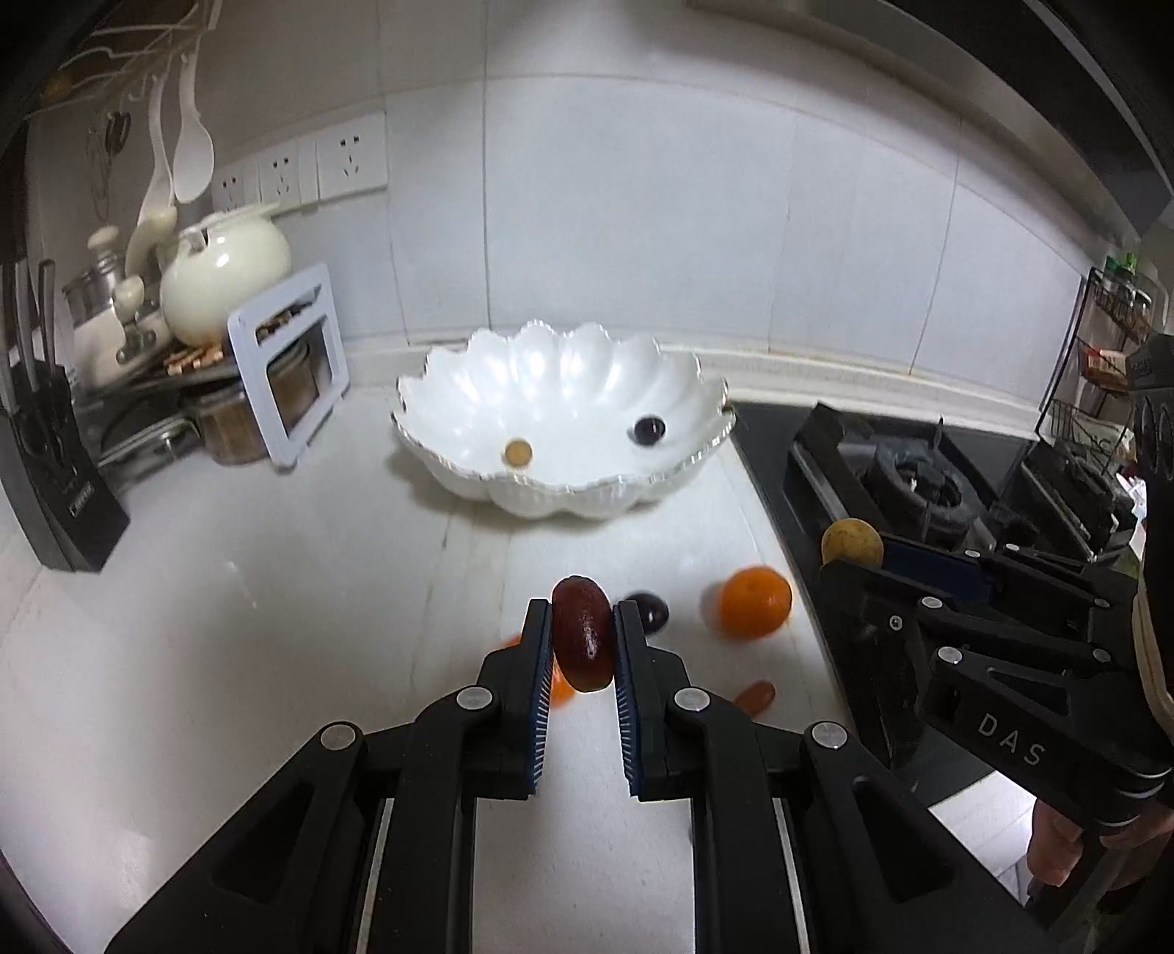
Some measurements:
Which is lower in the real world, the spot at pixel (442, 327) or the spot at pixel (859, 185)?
spot at pixel (442, 327)
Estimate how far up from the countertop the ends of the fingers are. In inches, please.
5
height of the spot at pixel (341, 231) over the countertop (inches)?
8
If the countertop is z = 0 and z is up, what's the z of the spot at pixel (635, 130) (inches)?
12
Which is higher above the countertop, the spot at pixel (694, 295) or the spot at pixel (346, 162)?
spot at pixel (346, 162)
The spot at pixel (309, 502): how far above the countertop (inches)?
0
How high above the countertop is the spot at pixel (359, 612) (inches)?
0
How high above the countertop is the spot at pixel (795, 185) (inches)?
10
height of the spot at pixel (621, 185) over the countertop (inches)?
9
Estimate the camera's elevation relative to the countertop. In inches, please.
9
